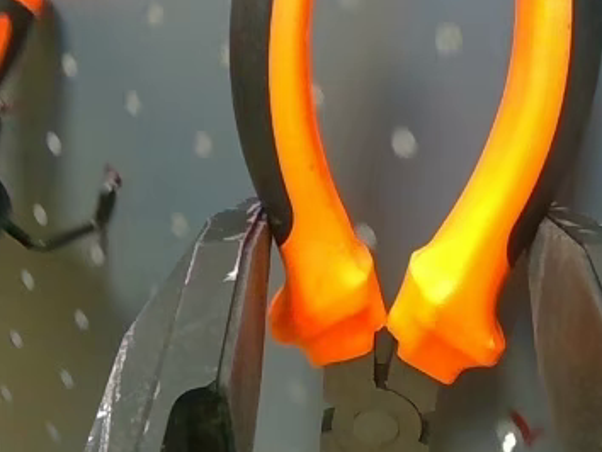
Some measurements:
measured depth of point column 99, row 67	184 millimeters.
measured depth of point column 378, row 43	142 millimeters.
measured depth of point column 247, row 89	112 millimeters.
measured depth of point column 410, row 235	148 millimeters.
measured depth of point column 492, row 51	130 millimeters.
